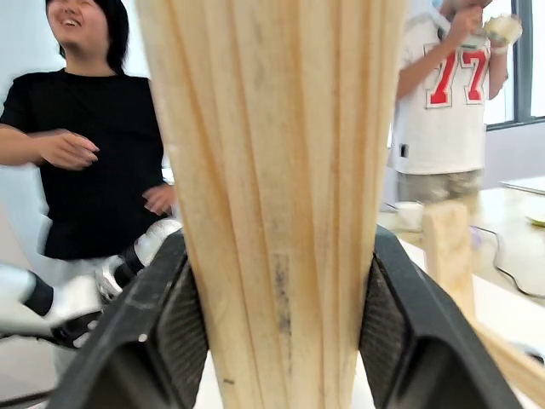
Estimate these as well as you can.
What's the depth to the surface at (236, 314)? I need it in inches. approximately 2.7 in
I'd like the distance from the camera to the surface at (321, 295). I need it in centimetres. approximately 6.5 cm
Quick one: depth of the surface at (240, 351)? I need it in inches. approximately 2.9 in
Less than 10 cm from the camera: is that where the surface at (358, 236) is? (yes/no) yes
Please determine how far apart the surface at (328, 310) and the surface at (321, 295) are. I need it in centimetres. approximately 0.5 cm
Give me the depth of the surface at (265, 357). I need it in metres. approximately 0.074 m
